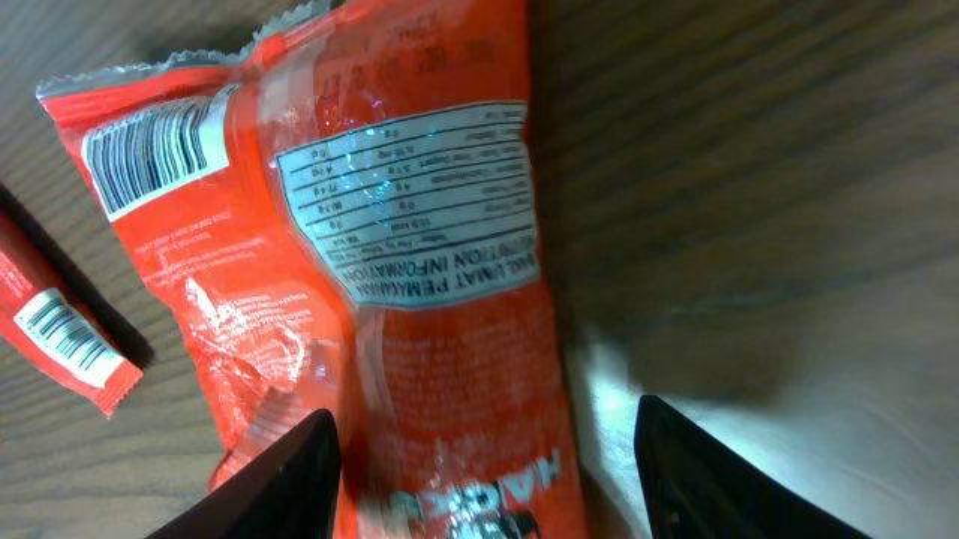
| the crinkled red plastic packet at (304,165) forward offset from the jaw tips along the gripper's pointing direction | 8mm. |
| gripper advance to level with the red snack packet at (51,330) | 54mm. |
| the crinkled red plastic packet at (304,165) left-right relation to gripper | Left. |
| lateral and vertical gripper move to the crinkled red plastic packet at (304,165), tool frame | 28mm left and 53mm up. |
